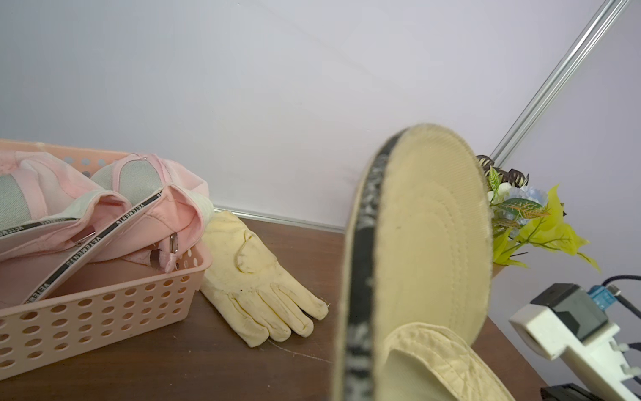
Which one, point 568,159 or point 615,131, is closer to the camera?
point 615,131

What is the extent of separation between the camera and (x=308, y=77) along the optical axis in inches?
18.39

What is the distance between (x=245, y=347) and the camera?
0.313 metres

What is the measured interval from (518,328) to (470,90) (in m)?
0.502

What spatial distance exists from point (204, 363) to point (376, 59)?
46.8 cm

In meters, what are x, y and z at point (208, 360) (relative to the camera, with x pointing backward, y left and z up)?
(-0.285, 0.116, -0.157)

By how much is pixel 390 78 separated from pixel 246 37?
23.6 centimetres

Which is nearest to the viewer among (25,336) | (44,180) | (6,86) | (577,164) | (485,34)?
(25,336)

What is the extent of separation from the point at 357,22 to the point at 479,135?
37.8cm

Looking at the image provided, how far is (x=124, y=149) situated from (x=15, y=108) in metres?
0.107

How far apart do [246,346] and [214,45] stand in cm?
36.0

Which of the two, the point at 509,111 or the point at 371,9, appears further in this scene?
the point at 509,111

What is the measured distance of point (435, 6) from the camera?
47.2 cm

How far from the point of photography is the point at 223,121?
0.462m

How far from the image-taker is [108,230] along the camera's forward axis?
0.753 feet

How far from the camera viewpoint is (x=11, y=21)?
0.343 m

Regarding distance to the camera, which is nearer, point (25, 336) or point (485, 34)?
point (25, 336)

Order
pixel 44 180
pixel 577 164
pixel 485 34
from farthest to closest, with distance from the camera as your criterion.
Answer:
pixel 577 164
pixel 485 34
pixel 44 180

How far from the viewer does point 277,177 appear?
538mm

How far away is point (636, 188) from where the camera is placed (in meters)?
0.496

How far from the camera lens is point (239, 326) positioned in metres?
0.324

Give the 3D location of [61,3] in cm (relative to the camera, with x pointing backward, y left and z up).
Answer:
(-34.9, 27.2, 19.1)

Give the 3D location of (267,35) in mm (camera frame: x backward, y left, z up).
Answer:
(-424, 71, 204)
